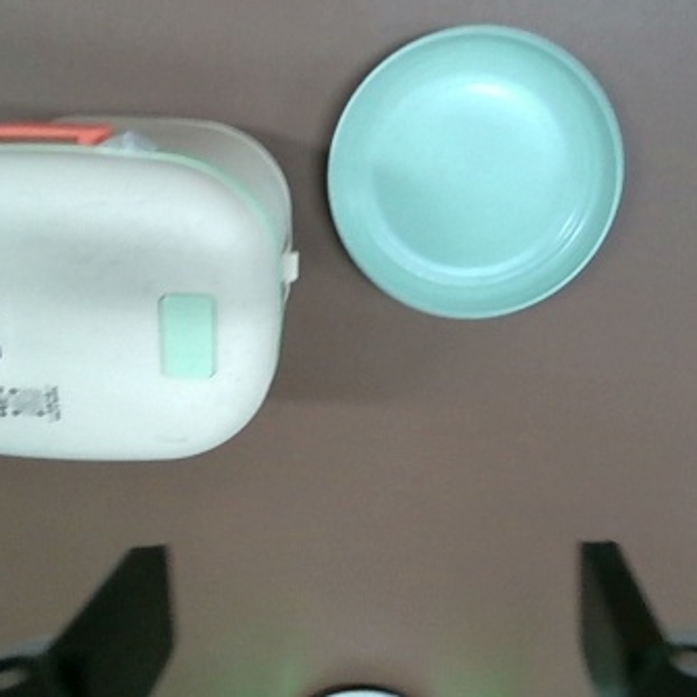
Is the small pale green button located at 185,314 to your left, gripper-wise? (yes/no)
yes
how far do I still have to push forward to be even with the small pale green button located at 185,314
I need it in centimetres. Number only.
23.4
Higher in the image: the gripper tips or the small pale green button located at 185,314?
the small pale green button located at 185,314
